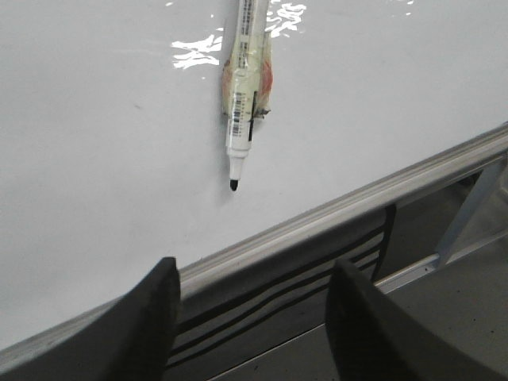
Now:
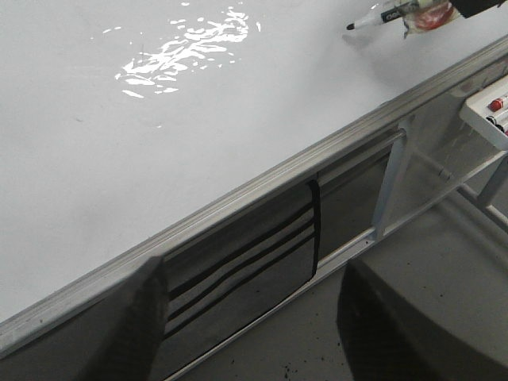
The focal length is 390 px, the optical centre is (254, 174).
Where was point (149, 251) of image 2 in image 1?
[200, 275]
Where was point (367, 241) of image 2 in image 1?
[427, 268]
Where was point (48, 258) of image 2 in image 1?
[82, 271]
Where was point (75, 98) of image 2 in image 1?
[135, 79]
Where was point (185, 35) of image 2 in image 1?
[278, 12]
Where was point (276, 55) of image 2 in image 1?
[387, 46]
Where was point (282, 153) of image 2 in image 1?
[375, 171]
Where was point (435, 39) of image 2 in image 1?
out of view
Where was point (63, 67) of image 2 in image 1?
[125, 38]
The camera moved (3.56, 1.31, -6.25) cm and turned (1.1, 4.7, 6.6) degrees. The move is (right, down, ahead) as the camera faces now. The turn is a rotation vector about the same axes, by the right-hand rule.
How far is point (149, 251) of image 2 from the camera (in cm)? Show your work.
Match in image 1: (200, 275)
Lens distortion: small
Without the rotation = (200, 275) rotated by (-1.1, -4.7, -6.6) degrees = (179, 292)
Shift in y = 292 − 251 = 41 px
Pixels from centre = 292 − 174 = 118 px
Depth = (focal length × move down − pixels from centre × move ahead) / shift = (390 × 1.31 − 118 × (-6.25)) / 41 = (510.9 − (-737.5)) / 41 = 1248.4 / 41 = 30.4 cm
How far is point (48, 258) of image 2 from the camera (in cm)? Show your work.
Match in image 1: (82, 271)
Lens distortion: small
Without the rotation = (82, 271) rotated by (-1.1, -4.7, -6.6) degrees = (55, 305)
Shift in y = 305 − 258 = 47 px
Pixels from centre = 305 − 174 = 131 px
Depth = (focal length × move down − pixels from centre × move ahead) / shift = (390 × 1.31 − 131 × (-6.25)) / 47 = (510.9 − (-818.75)) / 47 = 1329.65 / 47 = 28.3 cm
